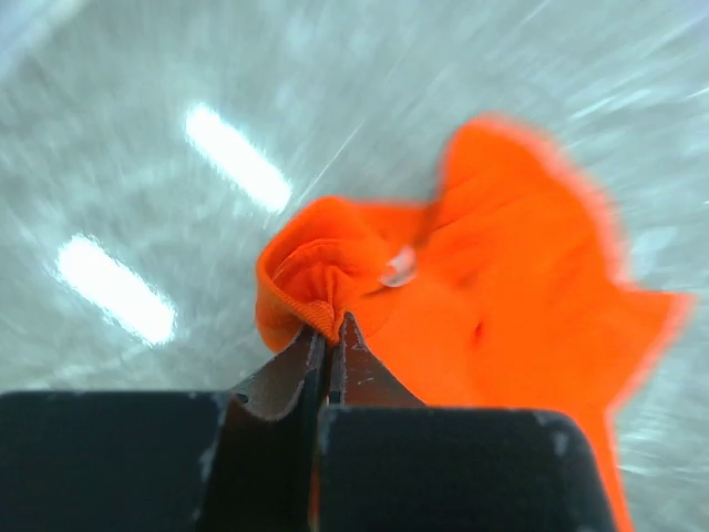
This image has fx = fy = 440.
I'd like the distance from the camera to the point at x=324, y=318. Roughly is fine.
It's 13 cm away.

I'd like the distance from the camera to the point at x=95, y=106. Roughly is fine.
It's 29 cm away.

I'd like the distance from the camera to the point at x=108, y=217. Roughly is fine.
It's 30 cm away.

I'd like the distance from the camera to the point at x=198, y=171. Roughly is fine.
It's 32 cm away.

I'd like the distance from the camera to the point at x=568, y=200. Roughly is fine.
It's 40 cm away.

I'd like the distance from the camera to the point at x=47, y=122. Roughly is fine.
It's 29 cm away.

